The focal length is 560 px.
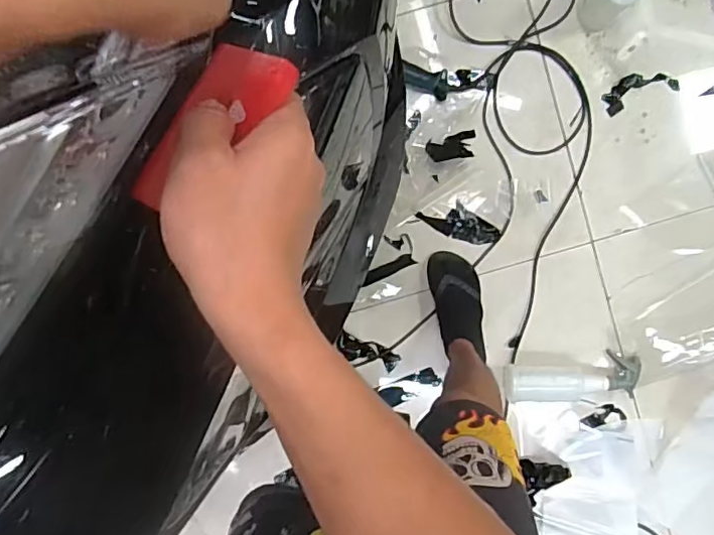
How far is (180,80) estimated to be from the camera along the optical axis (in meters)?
0.334

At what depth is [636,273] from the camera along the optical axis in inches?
48.08

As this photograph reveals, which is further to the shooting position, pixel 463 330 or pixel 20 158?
pixel 463 330

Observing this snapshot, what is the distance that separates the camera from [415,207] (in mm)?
1253

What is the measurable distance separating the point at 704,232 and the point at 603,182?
251 millimetres

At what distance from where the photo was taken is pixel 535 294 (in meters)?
1.245

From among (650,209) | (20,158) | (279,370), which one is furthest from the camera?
(650,209)

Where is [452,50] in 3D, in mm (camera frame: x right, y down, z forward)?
(210, -473, 1198)

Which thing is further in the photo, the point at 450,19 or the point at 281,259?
the point at 450,19

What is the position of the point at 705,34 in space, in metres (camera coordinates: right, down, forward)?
(0.768, -0.514, 1.148)

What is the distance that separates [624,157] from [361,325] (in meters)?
0.706

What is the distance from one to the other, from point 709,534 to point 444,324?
81.2 cm

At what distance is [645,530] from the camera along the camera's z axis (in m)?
1.244

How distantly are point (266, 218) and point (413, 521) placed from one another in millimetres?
152

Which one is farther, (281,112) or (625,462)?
(625,462)

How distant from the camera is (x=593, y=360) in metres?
1.221

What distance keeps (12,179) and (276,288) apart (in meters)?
0.141

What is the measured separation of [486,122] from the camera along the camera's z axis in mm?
1214

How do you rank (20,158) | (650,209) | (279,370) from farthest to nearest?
(650,209) → (20,158) → (279,370)

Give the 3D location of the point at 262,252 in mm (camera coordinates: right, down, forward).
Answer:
(-42, -7, 264)

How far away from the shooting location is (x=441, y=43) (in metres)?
1.197

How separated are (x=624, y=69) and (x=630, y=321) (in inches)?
22.31

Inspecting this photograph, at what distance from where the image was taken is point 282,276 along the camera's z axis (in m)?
0.269
